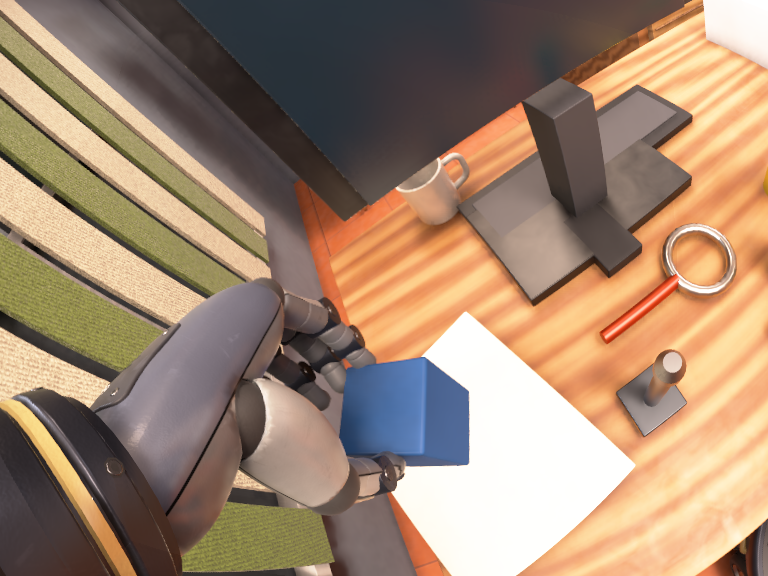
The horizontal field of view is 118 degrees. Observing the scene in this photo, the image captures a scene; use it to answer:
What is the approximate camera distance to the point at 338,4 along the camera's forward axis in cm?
21.0

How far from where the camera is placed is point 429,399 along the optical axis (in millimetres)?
176

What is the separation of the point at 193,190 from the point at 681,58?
1.371 m

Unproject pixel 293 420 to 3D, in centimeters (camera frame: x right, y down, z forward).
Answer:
(-2.4, 3.6, 9.4)

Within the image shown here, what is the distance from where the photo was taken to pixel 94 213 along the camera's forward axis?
63.4 cm

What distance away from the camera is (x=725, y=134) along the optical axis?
0.374m

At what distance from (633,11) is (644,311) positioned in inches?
13.13

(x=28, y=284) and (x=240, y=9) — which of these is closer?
(x=240, y=9)

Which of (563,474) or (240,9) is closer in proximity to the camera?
(240,9)

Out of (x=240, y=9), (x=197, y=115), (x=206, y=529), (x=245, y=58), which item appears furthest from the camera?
(x=197, y=115)

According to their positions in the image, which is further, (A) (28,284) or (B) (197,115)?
(B) (197,115)

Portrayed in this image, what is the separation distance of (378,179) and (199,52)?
189 mm

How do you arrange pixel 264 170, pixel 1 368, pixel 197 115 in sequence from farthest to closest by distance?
1. pixel 264 170
2. pixel 197 115
3. pixel 1 368

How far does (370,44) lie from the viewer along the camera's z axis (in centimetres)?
23.9

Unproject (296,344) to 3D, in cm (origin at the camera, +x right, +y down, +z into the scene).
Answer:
(-4.6, 3.0, 19.2)

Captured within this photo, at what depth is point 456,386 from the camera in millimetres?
213

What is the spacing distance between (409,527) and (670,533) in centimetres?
100.0

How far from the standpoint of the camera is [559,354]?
15.74 inches

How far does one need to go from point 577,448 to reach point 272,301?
34.4 cm

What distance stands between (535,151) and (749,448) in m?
0.532

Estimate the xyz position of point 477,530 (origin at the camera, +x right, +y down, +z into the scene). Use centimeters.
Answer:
(9.9, 25.6, 32.9)

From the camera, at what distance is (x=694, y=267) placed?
345mm

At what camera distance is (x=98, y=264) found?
58.7 cm
